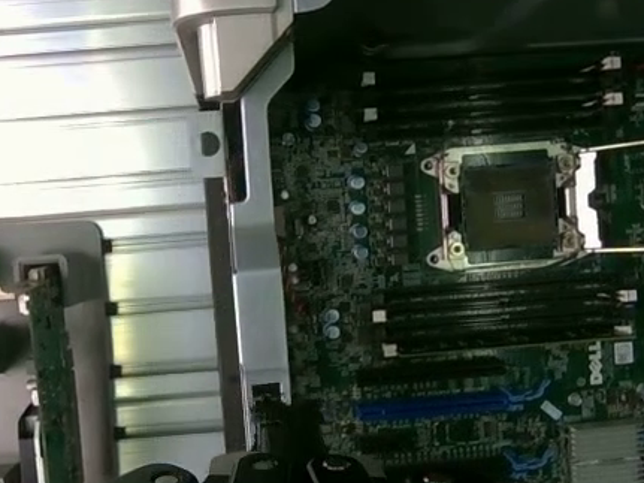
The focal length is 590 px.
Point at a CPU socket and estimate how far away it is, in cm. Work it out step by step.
Position in the image: (505, 196)
Opposite edges: (441, 209), (572, 202)
Apparent size = sqrt((572 - 441)**2 + (209 - 202)**2) = 131 px
Actual size ~ 7.9 cm
Depth = focal length * actual size / apparent size = 590 * 7.9 / 131 = 35.6 cm
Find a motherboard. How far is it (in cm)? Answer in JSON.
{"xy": [502, 226], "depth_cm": 35.2}
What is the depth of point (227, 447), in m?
0.363
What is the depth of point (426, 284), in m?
0.353
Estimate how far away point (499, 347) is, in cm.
35.2
